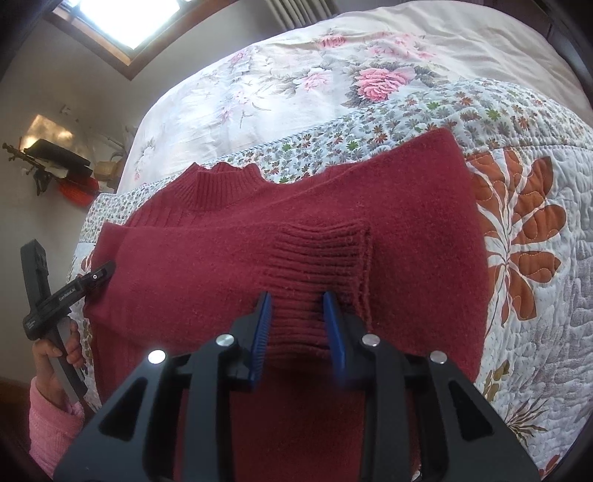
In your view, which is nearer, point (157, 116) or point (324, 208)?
point (324, 208)

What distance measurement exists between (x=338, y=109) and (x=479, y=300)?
467 mm

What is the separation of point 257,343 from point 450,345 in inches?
3.22

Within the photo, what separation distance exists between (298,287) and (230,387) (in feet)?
0.225

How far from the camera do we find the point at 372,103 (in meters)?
0.378

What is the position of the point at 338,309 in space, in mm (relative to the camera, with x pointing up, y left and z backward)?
(-30, -19, -100)

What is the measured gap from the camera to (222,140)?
56.2 cm

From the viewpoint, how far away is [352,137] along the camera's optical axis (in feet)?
0.771

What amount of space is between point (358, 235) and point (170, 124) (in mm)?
1020

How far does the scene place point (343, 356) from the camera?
7.3 cm

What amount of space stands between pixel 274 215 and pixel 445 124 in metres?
0.178

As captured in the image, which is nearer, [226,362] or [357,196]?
[226,362]

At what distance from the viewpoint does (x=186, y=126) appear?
0.700 metres

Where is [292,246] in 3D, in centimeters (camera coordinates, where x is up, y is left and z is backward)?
(-0.2, 0.3, -13.7)

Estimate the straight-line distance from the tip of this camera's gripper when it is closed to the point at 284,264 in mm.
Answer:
26

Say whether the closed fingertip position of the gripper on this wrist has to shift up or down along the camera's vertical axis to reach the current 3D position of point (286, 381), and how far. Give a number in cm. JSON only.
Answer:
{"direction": "down", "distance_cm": 3.9}

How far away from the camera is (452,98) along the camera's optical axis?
0.492ft

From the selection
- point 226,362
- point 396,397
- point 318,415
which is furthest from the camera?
point 318,415

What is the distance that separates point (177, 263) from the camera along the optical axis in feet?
0.585

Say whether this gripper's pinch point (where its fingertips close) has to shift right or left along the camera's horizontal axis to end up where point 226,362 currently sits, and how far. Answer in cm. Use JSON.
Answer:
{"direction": "left", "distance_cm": 2.7}

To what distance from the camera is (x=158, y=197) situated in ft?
1.002

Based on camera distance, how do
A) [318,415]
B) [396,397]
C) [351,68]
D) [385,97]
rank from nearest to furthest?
[396,397]
[318,415]
[385,97]
[351,68]

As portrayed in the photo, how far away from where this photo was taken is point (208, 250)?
170 mm

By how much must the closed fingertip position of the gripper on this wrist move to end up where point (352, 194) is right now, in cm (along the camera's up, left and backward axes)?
(7.1, -3.6, -2.1)

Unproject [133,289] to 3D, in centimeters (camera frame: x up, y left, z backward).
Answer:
(-4.6, 16.7, -18.5)

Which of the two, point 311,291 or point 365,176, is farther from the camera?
point 365,176

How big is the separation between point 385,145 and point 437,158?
8.9 centimetres
